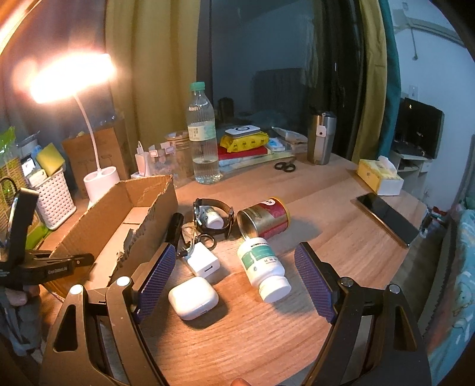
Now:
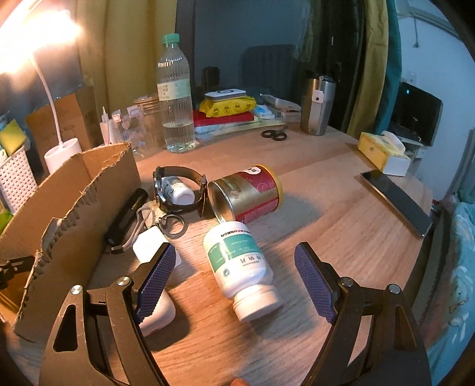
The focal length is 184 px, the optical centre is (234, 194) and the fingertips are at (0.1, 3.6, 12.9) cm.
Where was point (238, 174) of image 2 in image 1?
[259, 205]
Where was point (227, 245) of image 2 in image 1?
[255, 252]
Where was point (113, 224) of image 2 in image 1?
[163, 240]
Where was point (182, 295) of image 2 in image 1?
[221, 288]
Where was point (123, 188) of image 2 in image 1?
[168, 212]
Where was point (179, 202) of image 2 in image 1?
[211, 226]
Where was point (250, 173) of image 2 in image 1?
[268, 204]
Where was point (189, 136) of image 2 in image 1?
[214, 169]
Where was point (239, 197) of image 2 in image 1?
[260, 221]
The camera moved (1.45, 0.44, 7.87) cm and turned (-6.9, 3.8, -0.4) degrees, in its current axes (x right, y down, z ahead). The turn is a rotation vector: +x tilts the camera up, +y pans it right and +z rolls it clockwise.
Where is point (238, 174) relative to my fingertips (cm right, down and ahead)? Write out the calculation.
In image 1: (259, 205)
Lens distortion: small
With the camera's turn undone = (259, 205) rotated by (6.9, -3.8, 0.4) degrees = (247, 183)
Parallax in x = 247 - 238 = 9 px, too small to triangulate
Depth by eye ≈ 18.3 cm
Right of the camera = (x - centre x) × depth / focal length = (238 - 234) × 18.3 / 184 = 0.4 cm
Down from the camera = (y - centre y) × depth / focal length = (174 - 194) × 18.3 / 184 = -2.0 cm
Offset = (right, down, depth) - fingertips = (0.4, -2.0, 18.3) - (0.1, 3.6, 12.9) = (0.3, -5.6, 5.4) cm
Is that point where the fingertips would close? no
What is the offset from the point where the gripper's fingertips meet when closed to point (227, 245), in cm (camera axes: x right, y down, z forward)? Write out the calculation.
In image 1: (255, 252)
Lens distortion: too large to triangulate
Depth by eye ≈ 13.1 cm
Right of the camera ≈ -0.5 cm
Down from the camera ≈ 3.8 cm
Offset = (right, down, depth) - fingertips = (-0.5, 3.8, 13.1) - (0.1, 3.6, 12.9) = (-0.6, 0.2, 0.2) cm
Is that point where the fingertips would close? yes
